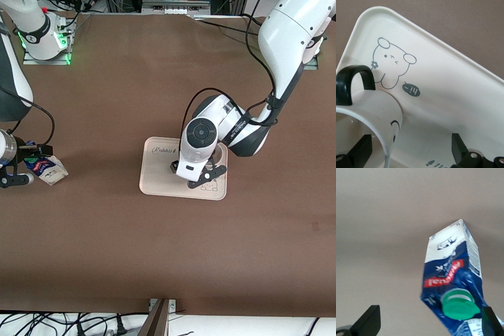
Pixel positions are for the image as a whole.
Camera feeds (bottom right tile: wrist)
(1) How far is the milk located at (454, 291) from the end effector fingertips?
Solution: ~3.0 cm
